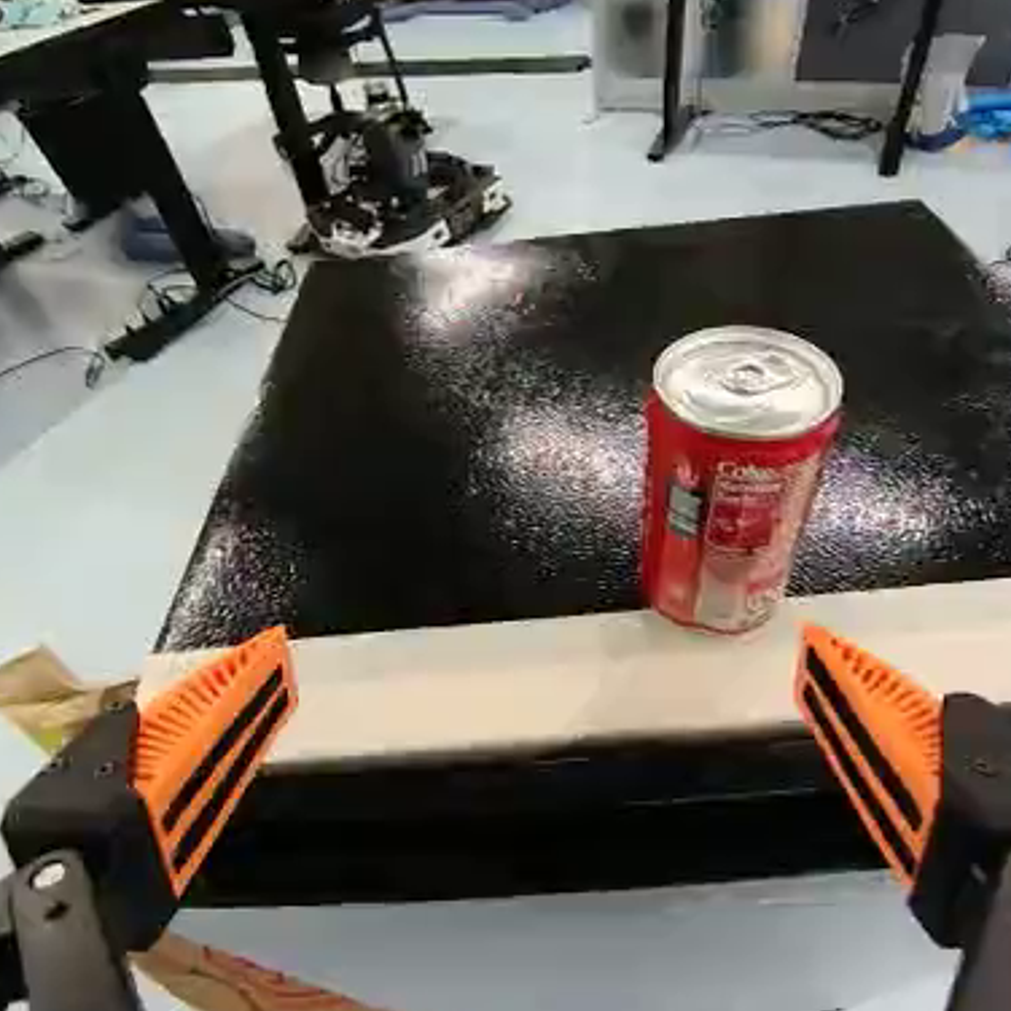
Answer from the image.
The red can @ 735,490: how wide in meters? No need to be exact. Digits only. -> 0.05
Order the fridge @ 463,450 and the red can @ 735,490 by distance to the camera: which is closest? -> red can
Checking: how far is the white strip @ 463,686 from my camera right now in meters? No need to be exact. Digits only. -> 0.24
